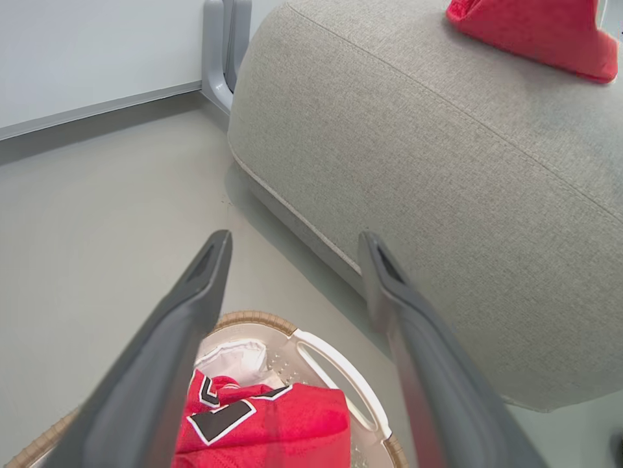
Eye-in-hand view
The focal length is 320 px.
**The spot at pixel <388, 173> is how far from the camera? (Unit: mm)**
336 mm

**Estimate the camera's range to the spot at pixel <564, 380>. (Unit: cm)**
30.5 cm

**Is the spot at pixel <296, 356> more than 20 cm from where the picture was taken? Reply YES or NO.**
YES

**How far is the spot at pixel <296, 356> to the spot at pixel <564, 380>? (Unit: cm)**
24.7 cm

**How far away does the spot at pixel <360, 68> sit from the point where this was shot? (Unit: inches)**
12.8 in

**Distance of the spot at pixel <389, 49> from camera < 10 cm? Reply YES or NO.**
NO

